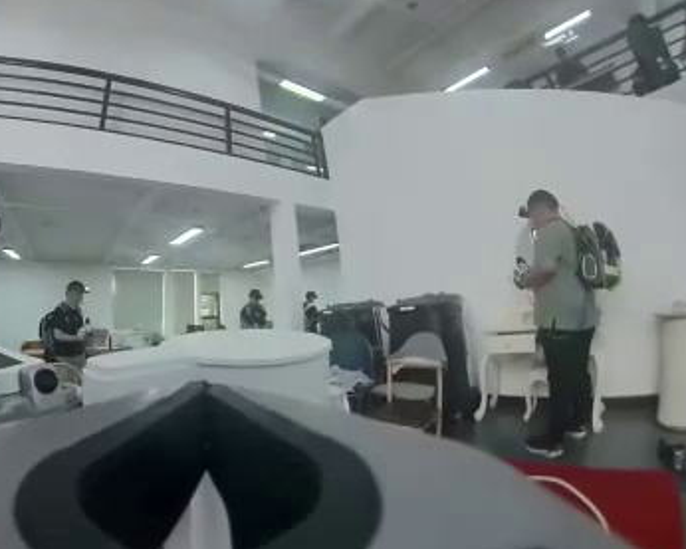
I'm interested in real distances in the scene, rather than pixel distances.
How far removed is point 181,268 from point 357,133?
3.729 metres

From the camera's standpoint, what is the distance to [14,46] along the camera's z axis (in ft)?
3.933

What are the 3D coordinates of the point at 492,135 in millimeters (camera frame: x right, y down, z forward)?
(1475, -1226, 2745)

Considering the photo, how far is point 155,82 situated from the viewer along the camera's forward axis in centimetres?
238.7

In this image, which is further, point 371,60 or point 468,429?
point 371,60

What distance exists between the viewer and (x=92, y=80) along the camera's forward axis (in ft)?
6.127

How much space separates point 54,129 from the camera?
153.8 cm

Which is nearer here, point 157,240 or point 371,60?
point 157,240

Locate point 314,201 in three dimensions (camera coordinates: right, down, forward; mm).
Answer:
(-327, -906, 3697)

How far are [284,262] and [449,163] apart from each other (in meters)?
1.970

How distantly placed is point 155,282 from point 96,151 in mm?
3191

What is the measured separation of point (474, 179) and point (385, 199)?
0.974 m

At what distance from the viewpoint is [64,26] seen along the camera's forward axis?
1.571 m

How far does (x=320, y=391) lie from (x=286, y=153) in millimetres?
3856

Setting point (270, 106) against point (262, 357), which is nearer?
point (262, 357)

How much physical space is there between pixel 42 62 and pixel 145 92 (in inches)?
45.59

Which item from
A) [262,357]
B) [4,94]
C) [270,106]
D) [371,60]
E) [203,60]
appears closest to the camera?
[262,357]

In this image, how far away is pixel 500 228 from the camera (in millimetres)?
2707

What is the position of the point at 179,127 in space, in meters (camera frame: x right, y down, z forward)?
(-1.633, -1.577, 2.593)

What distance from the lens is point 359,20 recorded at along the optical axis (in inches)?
156.96

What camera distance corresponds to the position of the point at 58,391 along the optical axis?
142mm

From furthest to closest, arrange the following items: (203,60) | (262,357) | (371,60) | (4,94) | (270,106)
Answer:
1. (371,60)
2. (270,106)
3. (203,60)
4. (4,94)
5. (262,357)

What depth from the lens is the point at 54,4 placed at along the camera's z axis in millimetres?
1440
